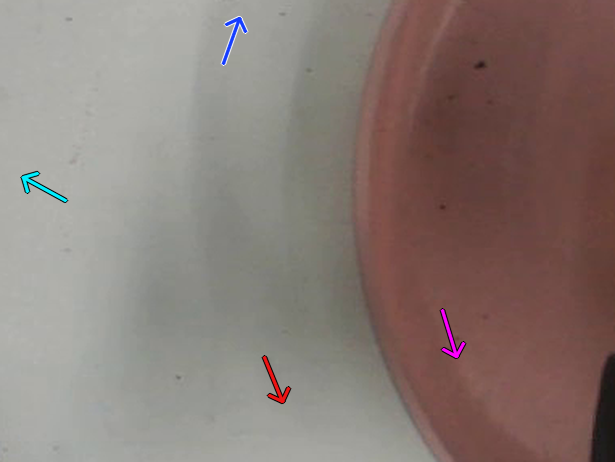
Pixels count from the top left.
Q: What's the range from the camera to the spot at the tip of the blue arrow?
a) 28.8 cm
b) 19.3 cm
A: b)
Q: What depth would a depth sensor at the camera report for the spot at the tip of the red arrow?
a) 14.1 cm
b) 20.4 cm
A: b)
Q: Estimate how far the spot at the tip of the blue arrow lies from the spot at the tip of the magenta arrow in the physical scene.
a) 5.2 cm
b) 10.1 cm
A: b)
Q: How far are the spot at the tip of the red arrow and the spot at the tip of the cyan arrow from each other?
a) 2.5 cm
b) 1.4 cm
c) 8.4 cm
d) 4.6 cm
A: c)
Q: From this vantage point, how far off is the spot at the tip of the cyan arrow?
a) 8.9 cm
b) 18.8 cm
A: b)
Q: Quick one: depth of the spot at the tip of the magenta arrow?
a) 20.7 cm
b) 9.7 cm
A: a)
